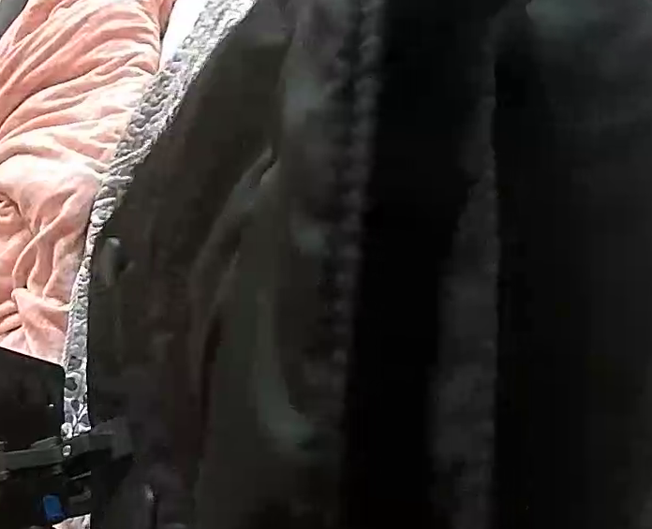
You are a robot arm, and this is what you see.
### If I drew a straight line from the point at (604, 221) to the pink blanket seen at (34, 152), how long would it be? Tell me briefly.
Somewhere around 43.2 inches.

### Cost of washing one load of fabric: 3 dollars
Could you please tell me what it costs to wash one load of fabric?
Washing one load of fabric costs 3 dollars.

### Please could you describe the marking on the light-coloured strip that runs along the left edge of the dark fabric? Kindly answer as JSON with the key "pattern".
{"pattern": "mottled grey and white"}

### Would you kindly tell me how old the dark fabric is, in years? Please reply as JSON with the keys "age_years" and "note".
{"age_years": null, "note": "The age of the dark fabric can't be told from the photo."}

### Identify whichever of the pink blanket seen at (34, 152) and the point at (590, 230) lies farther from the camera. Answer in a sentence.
The pink blanket seen at (34, 152) lies farther out.

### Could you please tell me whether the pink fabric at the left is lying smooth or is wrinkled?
The pink fabric is wrinkled, with many folds across it.

